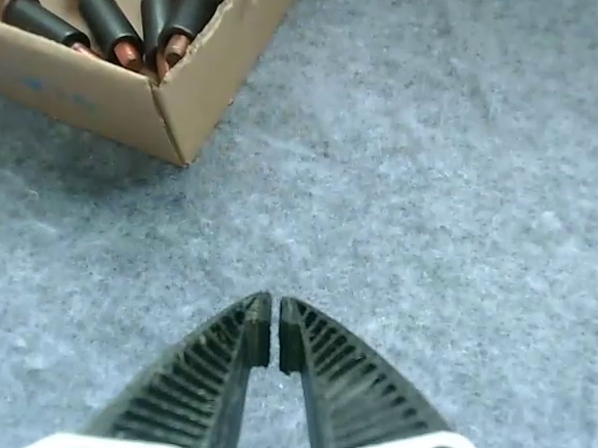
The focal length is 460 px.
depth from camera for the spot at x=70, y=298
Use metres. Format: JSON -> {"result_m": 0.173}
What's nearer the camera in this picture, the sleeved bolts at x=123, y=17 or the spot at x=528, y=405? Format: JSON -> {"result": "spot at x=528, y=405"}
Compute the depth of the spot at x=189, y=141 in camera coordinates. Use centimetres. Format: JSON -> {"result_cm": 18.8}
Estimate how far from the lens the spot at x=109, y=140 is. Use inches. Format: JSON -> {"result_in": 8.0}
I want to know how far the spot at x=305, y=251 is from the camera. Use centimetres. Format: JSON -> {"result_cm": 17.9}
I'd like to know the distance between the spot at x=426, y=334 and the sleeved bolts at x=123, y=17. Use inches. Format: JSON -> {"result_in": 7.4}
